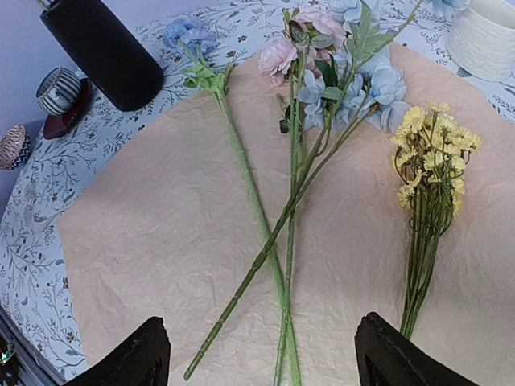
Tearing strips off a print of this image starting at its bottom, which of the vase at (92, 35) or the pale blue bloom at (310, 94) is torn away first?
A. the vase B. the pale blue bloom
B.

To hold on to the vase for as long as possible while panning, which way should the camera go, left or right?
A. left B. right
A.

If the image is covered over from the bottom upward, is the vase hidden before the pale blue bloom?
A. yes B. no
B.

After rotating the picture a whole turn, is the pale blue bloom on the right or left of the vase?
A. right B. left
A.

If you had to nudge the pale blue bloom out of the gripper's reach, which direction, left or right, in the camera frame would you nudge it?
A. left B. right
B.

